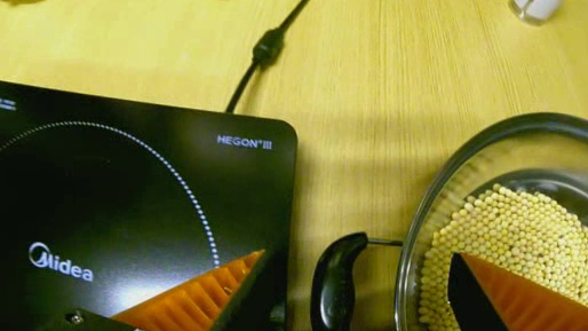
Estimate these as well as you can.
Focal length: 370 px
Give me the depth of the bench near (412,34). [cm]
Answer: 34.0 cm
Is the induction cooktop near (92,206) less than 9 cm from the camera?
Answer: no
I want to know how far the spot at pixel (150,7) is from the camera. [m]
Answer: 0.330 m
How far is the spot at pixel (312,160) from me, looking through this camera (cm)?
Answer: 27.4 cm
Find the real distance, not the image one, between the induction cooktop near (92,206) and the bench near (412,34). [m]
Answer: 0.336 m
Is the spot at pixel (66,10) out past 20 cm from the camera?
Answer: yes
